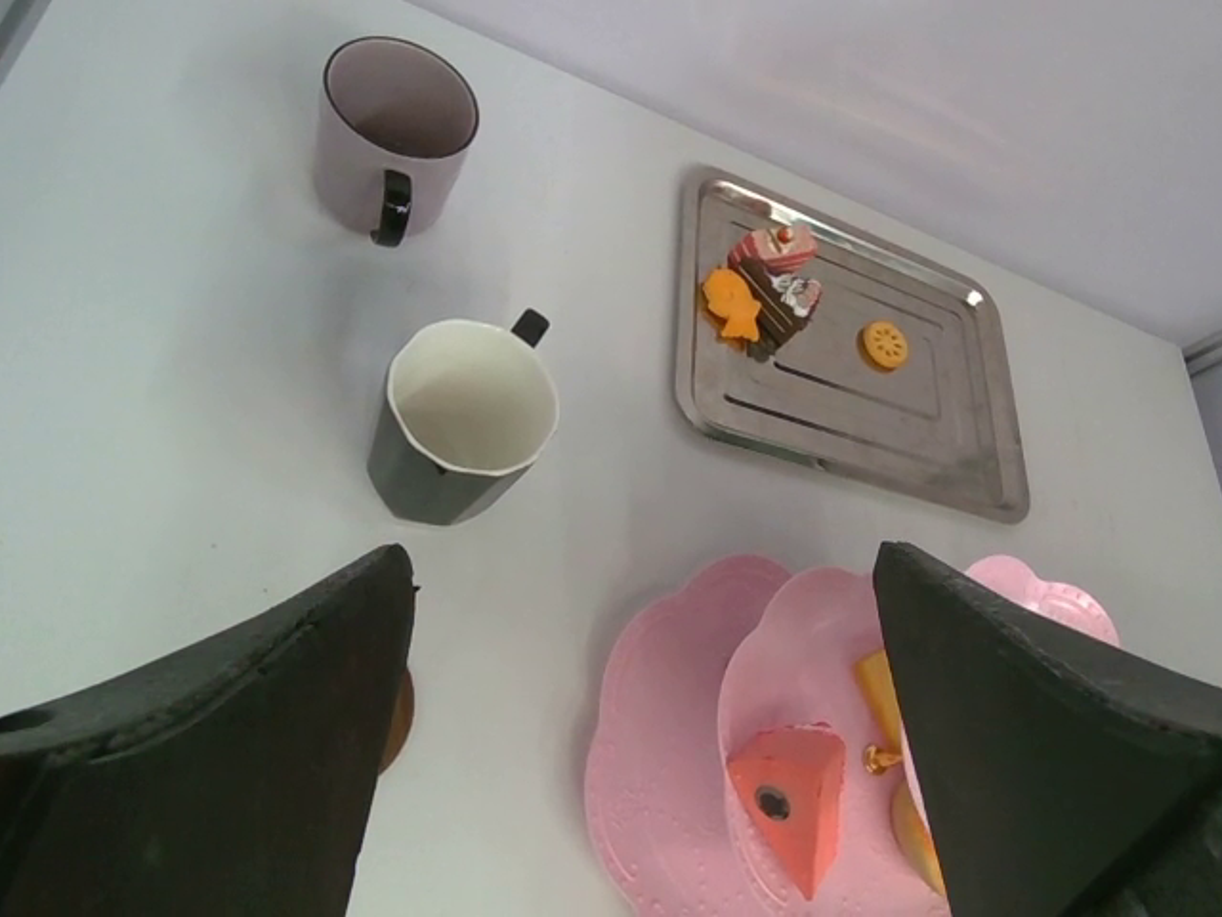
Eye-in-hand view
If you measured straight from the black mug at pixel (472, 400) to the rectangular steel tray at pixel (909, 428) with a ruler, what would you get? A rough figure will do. That's roughly 0.40 meters.
